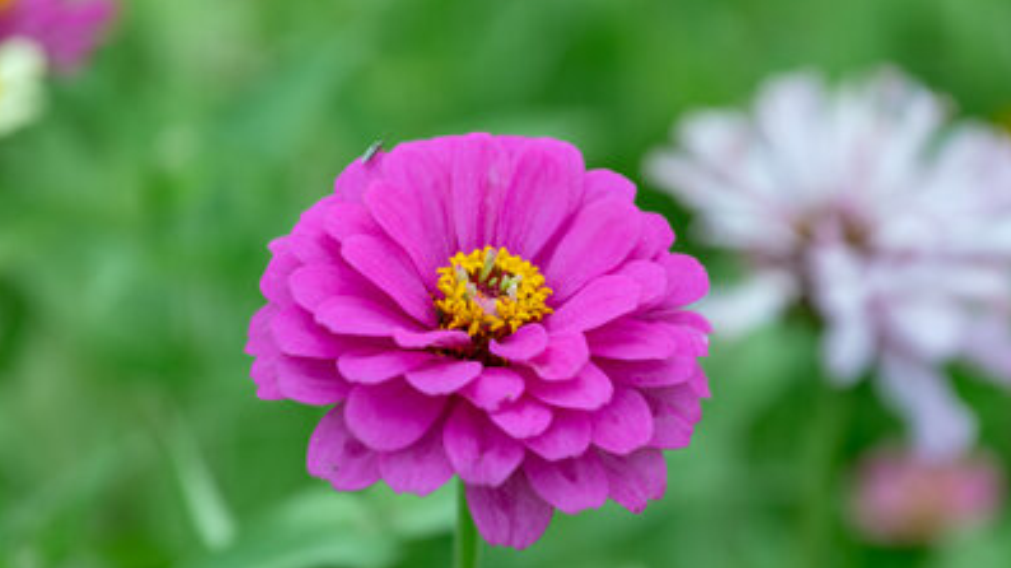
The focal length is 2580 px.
Of the green stem at (811, 536) and the layered petal rosette at (487, 329), the one with the larger depth is the green stem.
For point (151, 64) versus the pink petal at (541, 197), closer to the camera is the pink petal at (541, 197).
The real-world distance between point (464, 380) and the pink petal at (541, 197) is approximately 38 mm.
The camera's distance to point (446, 268) comes out to 388 mm.
